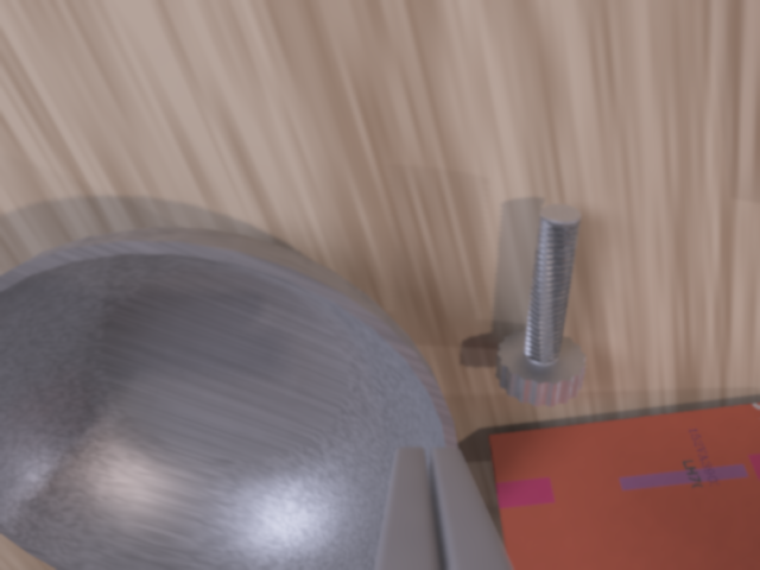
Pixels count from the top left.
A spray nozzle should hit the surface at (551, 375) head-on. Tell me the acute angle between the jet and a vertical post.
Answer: 90 degrees
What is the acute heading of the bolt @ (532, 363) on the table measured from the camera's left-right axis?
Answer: 88 degrees
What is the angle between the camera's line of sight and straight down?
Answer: 34 degrees
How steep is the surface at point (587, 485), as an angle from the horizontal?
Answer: 76 degrees
